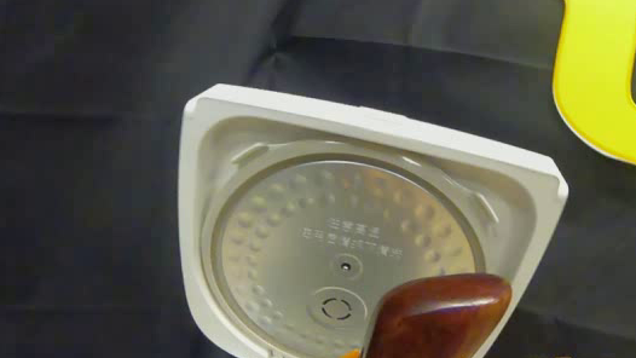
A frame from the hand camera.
**Would you say the white square-lidded rice cooker near x=335, y=227 sits under 21 inches away from the camera? Write 1 for yes and 0 for no.**
1

**Estimate how far from the lens the glossy dark-brown wooden spoon near x=422, y=348 is. Roughly is fine.**
3 inches

**Which is farther out, pixel x=438, y=266 or pixel x=421, y=335?**
pixel x=438, y=266

**how far away is the glossy dark-brown wooden spoon near x=422, y=348 from the white square-lidded rice cooker near x=335, y=227
Roughly is fine.**
6 inches

**Please tell me the depth of pixel x=127, y=24 as seen from the camera. Roughly is fine.**
22 inches

